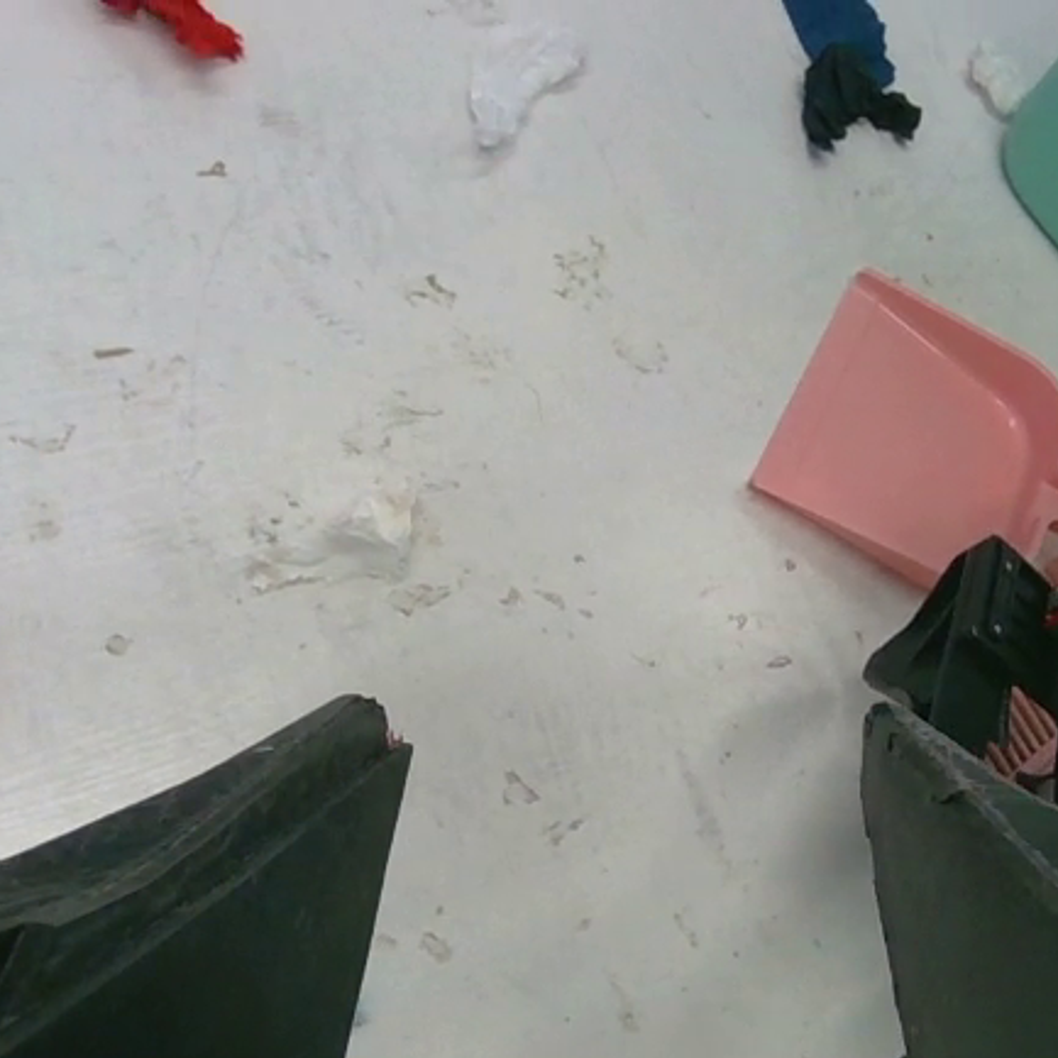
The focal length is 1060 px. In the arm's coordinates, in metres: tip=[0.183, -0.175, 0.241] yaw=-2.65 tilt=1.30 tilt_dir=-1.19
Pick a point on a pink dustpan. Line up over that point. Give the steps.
Pink dustpan: pixel (919, 445)
Going straight down, the gripper lands at: (382, 896)
Error right in the picture ≈ 0.225 m
Error up in the picture ≈ 0.217 m
Picture right, in the arm's axes = (cos(yaw), sin(yaw)) = (cos(-2.65), sin(-2.65)) = (-0.882, -0.472)
Picture up, in the arm's axes = (-sin(yaw), cos(yaw)) = (0.472, -0.882)
Move = error right × picture right + error up × picture up = 0.225 × (-0.882, -0.472) + 0.217 × (0.472, -0.882) = (-0.096, -0.298) m
Target = tip + move = (0.183, -0.175) + (-0.096, -0.298) = (0.087, -0.473) m
Distance to move = √((-0.096)² + (-0.298)²) = 0.313 m
Lined up before the move (within 0.02 m)? 0.313 ≥ 0.02, so no
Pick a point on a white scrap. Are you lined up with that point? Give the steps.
White scrap: pixel (531, 59)
Going straight down, the gripper lands at: (382, 896)
Error right in the picture ≈ 0.025 m
Error up in the picture ≈ 0.378 m
Picture right, in the arm's axes = (cos(yaw), sin(yaw)) = (cos(-2.65), sin(-2.65)) = (-0.882, -0.472)
Picture up, in the arm's axes = (-sin(yaw), cos(yaw)) = (0.472, -0.882)
Move = error right × picture right + error up × picture up = 0.025 × (-0.882, -0.472) + 0.378 × (0.472, -0.882) = (0.156, -0.345) m
Target = tip + move = (0.183, -0.175) + (0.156, -0.345) = (0.339, -0.520) m
Distance to move = √(0.156² + (-0.345)²) = 0.379 m
Lined up (within 0.02 m)? 0.379 ≥ 0.02, so no
